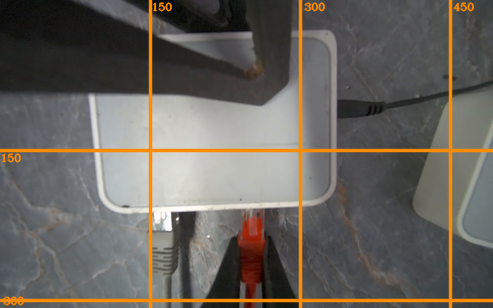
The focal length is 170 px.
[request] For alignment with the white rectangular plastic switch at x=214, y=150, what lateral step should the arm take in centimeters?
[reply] 1.4 cm left or so.
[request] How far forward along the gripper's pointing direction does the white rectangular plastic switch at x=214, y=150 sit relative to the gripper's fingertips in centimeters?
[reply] Around 0.7 cm forward.
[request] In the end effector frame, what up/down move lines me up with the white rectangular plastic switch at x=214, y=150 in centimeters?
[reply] Moving 5.2 cm up aligns it.
